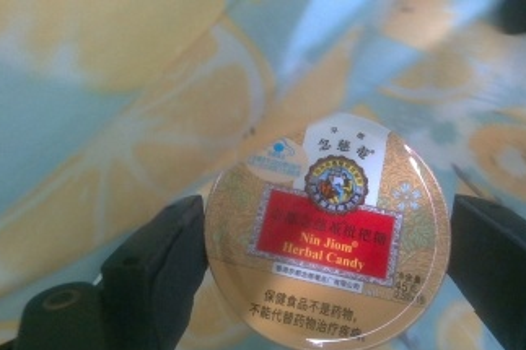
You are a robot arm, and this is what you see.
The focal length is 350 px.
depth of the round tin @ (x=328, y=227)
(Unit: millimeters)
85

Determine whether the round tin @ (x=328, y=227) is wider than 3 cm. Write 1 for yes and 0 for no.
1

